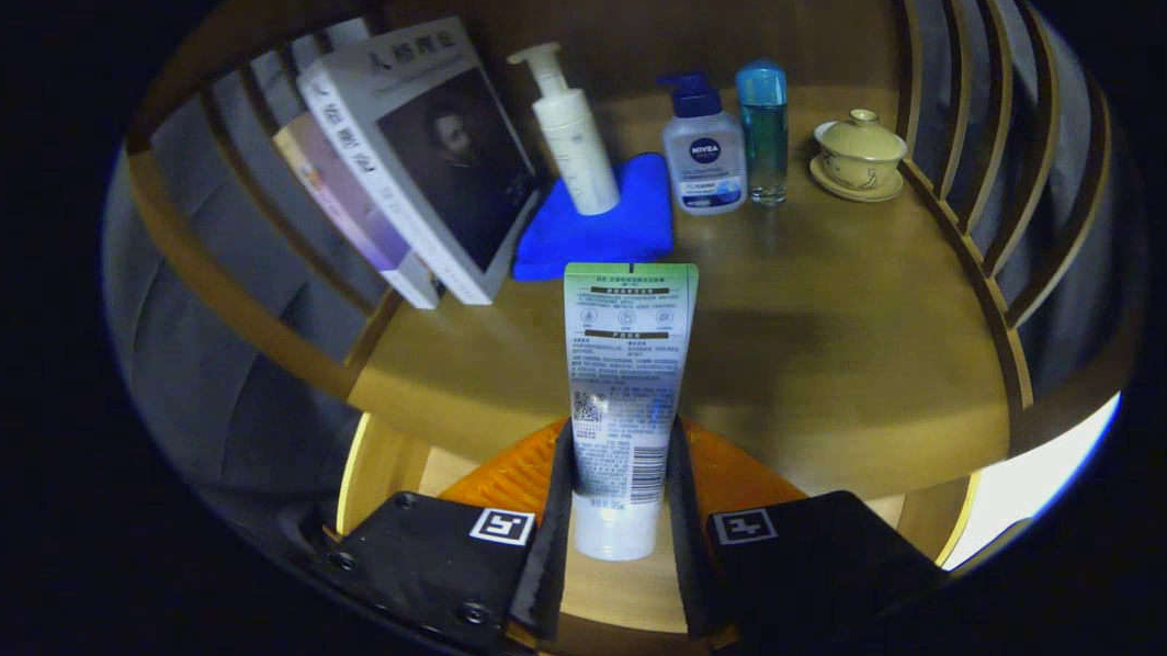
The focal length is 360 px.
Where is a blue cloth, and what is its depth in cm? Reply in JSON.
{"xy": [623, 235], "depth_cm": 28.9}
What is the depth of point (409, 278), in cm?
27.2
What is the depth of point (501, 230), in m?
0.316
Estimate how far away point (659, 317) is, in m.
0.112
